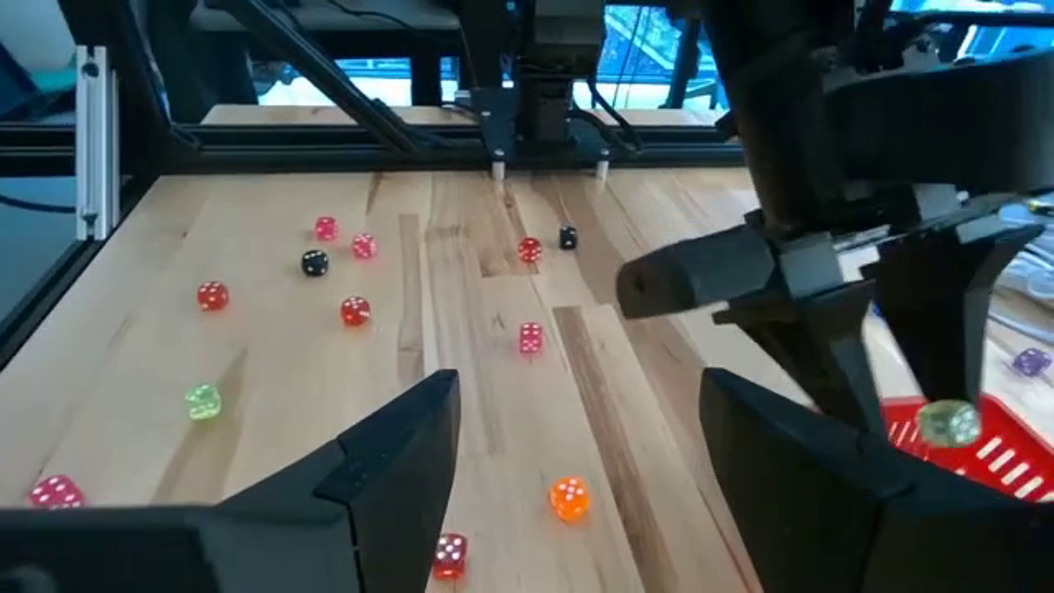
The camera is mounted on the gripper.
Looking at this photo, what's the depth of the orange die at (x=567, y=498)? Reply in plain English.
From the viewpoint of this photo, the orange die at (x=567, y=498) is 24.4 centimetres away.
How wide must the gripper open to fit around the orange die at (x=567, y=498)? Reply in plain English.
The orange die at (x=567, y=498) measures 1.9 centimetres across.
